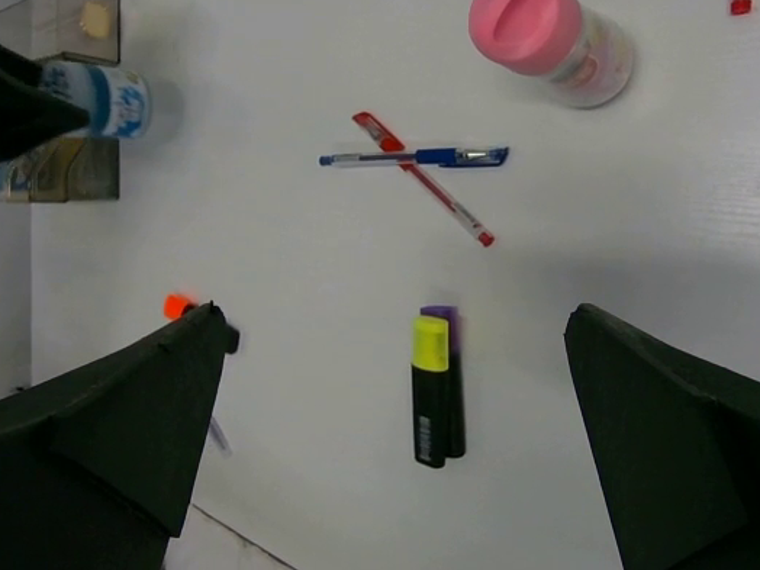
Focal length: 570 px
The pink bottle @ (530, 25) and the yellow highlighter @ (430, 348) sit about 0.22 m from each other.
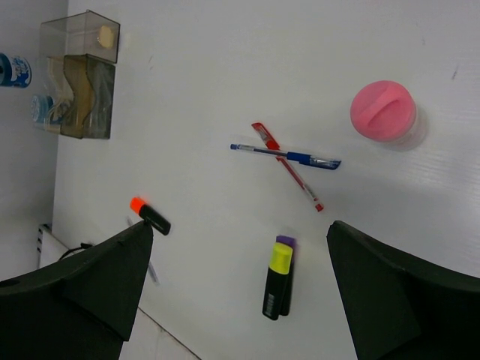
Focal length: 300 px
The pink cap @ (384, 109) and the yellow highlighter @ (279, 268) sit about 0.23 m from each other.
